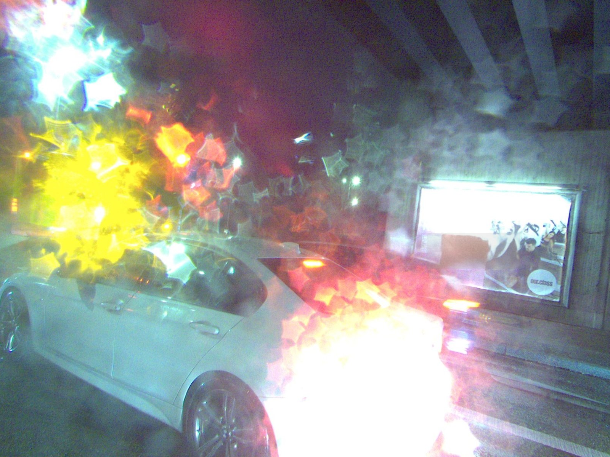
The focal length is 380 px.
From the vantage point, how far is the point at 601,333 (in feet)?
27.7

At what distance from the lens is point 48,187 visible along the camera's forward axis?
11.9 m

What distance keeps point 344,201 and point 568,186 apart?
29.2 metres

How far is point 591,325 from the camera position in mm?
8804

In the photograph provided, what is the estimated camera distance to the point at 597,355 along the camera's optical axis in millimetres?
6479

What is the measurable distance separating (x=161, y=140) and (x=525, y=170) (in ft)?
205

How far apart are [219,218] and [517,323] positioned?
61.0 meters

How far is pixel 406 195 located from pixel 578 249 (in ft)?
14.4

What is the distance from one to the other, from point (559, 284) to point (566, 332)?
146 centimetres

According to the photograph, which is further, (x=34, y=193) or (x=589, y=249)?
(x=34, y=193)

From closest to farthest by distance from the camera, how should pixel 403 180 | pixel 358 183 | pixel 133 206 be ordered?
pixel 403 180 → pixel 133 206 → pixel 358 183

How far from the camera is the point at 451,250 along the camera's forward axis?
1034 centimetres

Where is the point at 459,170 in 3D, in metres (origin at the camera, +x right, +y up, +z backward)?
(4.27, 1.55, -10.48)

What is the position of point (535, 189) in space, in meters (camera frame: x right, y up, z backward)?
(5.74, 0.93, -9.42)

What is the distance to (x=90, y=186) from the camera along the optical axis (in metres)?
12.4

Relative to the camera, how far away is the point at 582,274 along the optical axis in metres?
8.96

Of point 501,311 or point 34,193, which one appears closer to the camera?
point 501,311

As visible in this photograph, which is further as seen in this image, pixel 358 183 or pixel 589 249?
pixel 358 183

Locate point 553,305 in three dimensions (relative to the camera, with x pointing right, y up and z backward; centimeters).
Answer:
(603, -181, -908)

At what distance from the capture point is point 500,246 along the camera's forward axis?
9.76 m

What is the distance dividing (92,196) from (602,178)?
14496mm

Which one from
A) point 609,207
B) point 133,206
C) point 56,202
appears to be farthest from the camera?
point 133,206

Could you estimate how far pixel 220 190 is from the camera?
67.8 m
